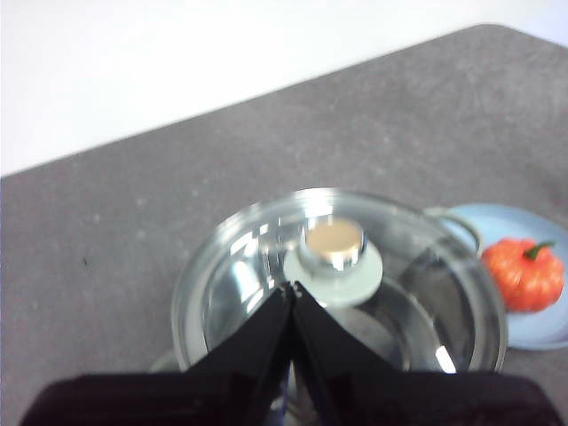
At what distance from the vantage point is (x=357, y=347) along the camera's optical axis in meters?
0.088

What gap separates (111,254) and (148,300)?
103 millimetres

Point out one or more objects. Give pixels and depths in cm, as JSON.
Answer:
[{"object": "lid", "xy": [240, 274], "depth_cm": 36.1}, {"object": "pumpkin", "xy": [524, 272], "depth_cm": 40.8}]

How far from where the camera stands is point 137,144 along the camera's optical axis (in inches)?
28.74

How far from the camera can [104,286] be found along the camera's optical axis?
49.9 centimetres

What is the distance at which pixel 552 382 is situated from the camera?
0.383 meters

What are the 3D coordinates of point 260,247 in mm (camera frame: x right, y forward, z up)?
(-28, 376, -31)

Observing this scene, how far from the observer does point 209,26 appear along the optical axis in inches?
27.70

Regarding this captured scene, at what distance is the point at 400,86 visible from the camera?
0.821 m

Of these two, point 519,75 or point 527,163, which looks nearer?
point 527,163

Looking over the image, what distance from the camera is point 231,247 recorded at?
0.356m

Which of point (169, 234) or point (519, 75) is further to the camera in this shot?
point (519, 75)

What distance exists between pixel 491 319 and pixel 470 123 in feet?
1.669

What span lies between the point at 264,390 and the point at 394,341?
0.313 meters

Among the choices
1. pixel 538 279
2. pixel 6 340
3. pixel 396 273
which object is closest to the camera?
pixel 396 273

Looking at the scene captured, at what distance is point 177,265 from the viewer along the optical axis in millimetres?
516

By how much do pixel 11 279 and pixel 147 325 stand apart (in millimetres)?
210

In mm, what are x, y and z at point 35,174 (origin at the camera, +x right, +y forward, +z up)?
(-429, 680, 66)
